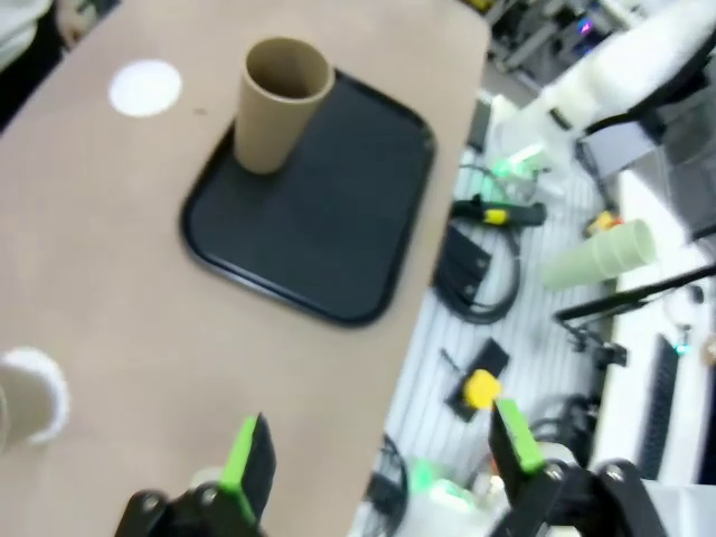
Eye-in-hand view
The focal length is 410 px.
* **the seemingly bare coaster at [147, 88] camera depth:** 443 mm
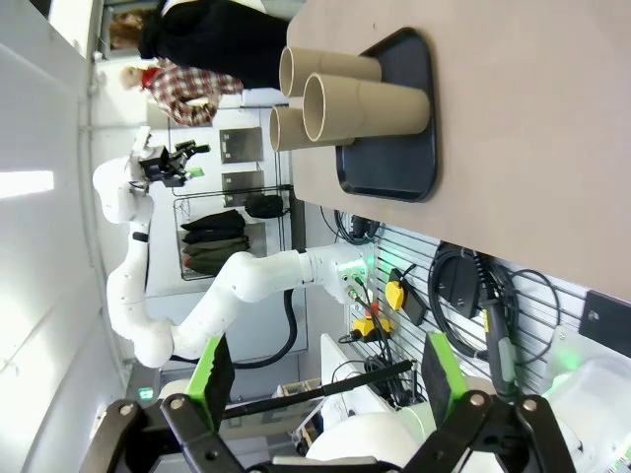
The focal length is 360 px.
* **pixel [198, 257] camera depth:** 3861 mm
